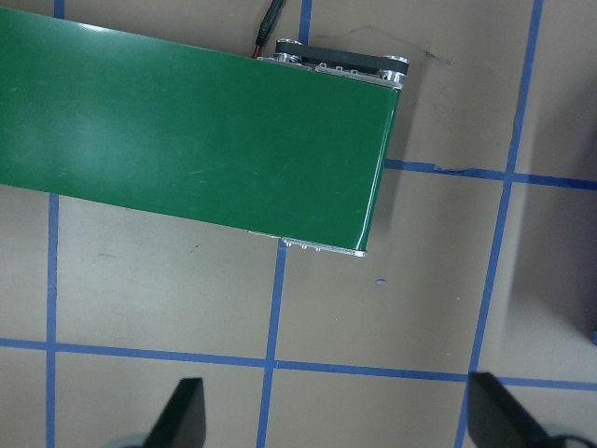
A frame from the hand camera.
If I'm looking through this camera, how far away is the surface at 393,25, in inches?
17.3 in
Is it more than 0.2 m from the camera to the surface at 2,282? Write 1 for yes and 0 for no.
1
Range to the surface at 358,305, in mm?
489 mm
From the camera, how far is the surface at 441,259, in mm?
484 mm
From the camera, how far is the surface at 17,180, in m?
0.379 m
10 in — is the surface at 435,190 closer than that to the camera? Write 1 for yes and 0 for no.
0
